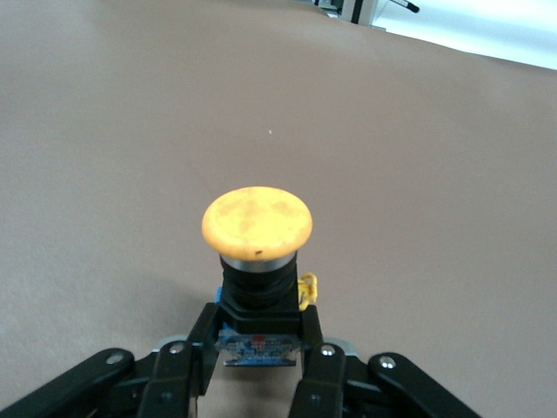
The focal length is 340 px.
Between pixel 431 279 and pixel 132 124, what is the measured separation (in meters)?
0.264

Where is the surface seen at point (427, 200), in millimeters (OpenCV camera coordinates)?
(110, -9, 252)

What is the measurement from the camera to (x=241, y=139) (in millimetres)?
288

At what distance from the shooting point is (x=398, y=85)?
0.376 metres

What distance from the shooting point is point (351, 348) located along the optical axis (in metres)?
0.154

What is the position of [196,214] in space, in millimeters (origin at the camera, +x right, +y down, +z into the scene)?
(-57, 1, 228)

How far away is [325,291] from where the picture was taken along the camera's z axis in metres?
0.195

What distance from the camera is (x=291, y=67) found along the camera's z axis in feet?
1.271

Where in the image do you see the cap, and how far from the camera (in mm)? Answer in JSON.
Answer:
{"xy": [257, 222], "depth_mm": 119}

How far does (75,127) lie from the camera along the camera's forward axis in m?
0.283

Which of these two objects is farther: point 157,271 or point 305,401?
point 157,271

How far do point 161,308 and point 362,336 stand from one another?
10.9 cm

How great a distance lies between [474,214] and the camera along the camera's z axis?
0.246 meters

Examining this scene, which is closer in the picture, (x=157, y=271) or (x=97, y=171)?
(x=157, y=271)

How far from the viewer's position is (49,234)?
0.209 m

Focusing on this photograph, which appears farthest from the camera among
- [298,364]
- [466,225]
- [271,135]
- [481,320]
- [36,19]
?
[36,19]

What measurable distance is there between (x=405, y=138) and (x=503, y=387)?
209 millimetres

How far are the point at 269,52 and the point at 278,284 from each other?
1.169 ft
